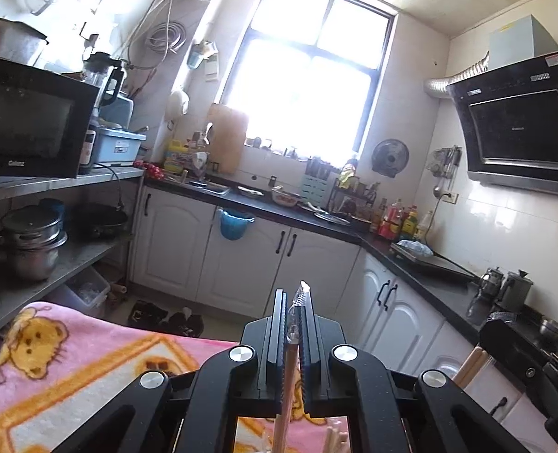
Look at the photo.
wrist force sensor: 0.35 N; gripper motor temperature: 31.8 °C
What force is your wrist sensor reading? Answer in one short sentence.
My wrist force sensor reads 0.35 N.
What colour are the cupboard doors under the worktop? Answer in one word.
White
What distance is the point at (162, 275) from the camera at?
1.51 m
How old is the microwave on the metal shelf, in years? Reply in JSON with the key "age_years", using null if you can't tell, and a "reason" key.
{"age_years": null, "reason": "The photo doesn't show how old the microwave is."}
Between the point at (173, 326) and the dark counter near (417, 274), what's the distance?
1.23 m
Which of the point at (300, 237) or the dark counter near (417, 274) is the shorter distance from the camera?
The dark counter near (417, 274)
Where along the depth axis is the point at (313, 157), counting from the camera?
1.98 m
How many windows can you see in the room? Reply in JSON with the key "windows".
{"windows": 1}
